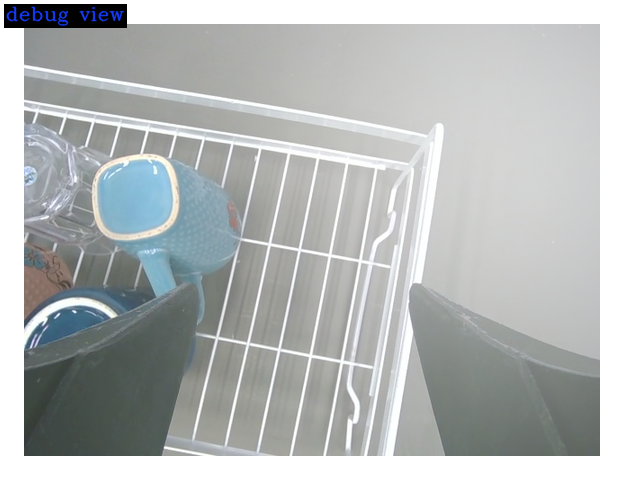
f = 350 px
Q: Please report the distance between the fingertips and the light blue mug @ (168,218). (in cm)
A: 9.9 cm
